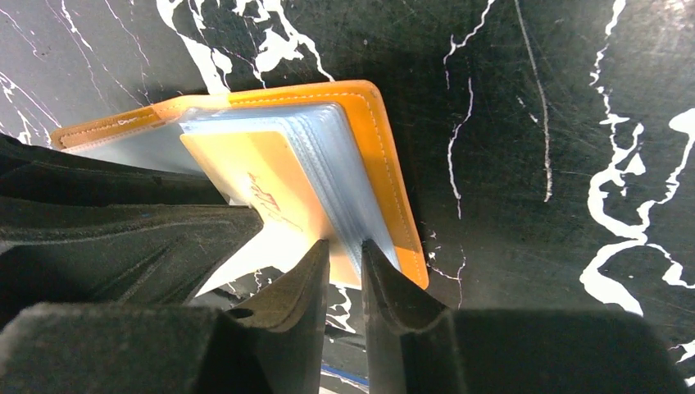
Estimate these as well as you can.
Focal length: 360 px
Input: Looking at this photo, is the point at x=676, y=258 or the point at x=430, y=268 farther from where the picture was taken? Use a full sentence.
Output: Between the point at x=676, y=258 and the point at x=430, y=268, the one lying at greater depth is the point at x=430, y=268.
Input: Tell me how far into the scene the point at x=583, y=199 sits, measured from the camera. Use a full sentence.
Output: From the viewpoint of this photo, the point at x=583, y=199 is 10.7 cm away.
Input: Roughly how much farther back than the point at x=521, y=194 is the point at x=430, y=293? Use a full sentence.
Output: The range offset of the point at x=430, y=293 beyond the point at x=521, y=194 is 5.9 cm.
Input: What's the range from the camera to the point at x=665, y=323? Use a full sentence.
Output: From the viewpoint of this photo, the point at x=665, y=323 is 12.9 cm away.
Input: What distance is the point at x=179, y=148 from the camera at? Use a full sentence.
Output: The point at x=179, y=148 lies at roughly 15.6 cm from the camera.
